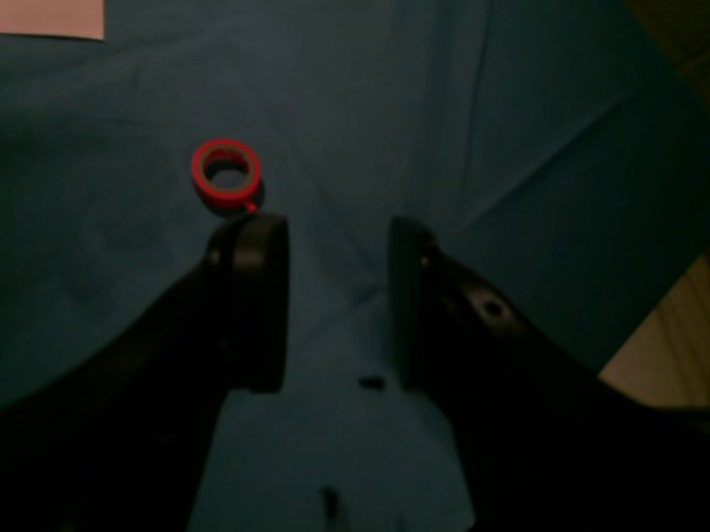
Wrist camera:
- far object point (375, 84) vs the red tape roll at (225, 173): point (375, 84)
- lens-to-point (594, 229) distance (mm): 414
- d(the red tape roll at (225, 173), point (175, 161)) (mm): 34
- point (175, 161) depth estimate (mm): 272
